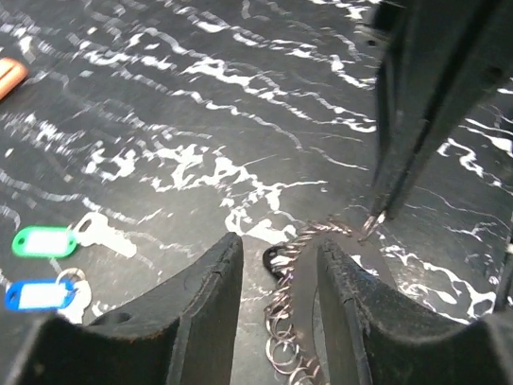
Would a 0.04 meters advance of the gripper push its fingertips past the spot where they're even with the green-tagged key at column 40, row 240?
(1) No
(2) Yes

1

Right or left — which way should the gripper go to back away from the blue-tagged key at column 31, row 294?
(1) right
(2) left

1

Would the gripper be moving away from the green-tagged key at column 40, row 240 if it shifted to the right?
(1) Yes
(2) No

1

